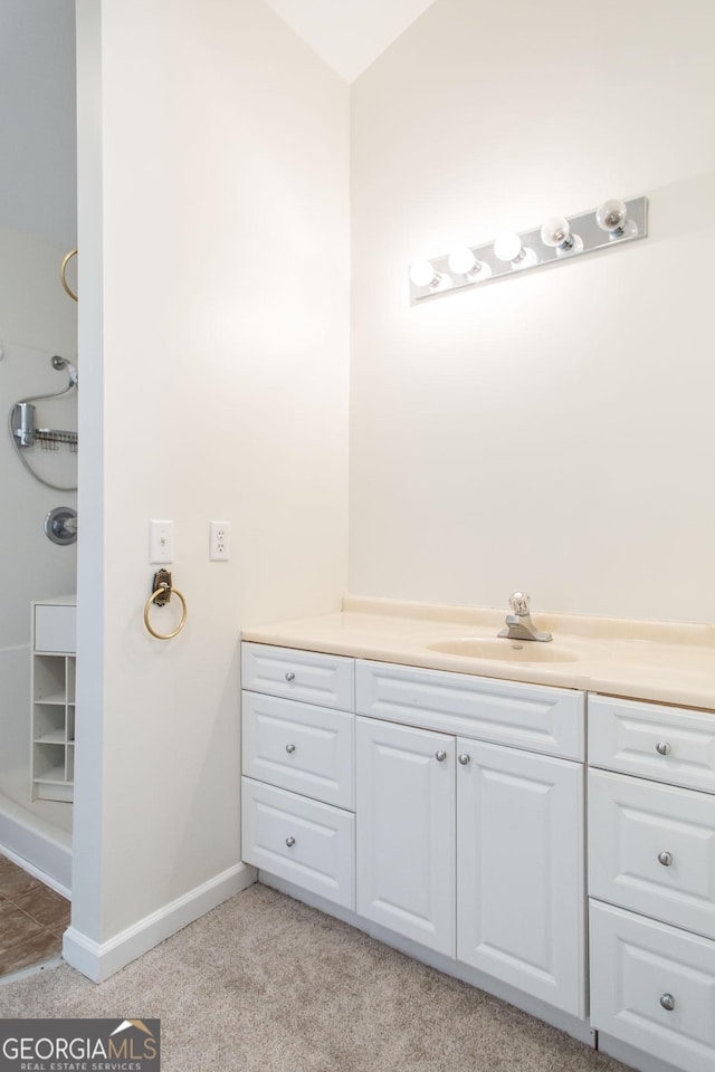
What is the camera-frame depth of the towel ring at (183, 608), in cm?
149.3
